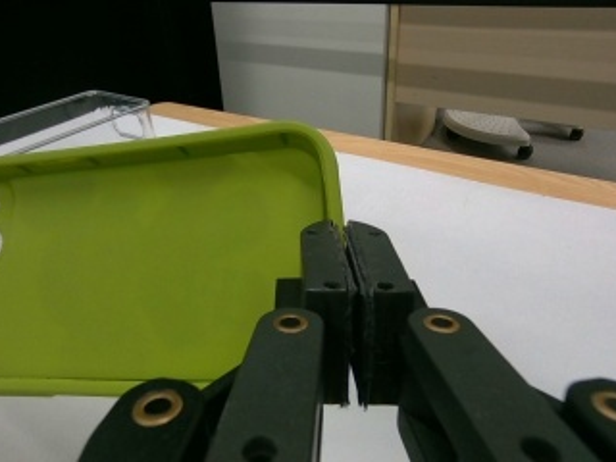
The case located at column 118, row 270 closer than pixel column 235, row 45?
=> yes
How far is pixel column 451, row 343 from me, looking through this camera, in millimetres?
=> about 62mm
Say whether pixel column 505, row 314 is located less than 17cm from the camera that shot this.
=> no
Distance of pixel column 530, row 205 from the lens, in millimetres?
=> about 347mm
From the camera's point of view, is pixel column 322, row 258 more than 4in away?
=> no
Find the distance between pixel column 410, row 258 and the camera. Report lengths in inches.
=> about 11.8in
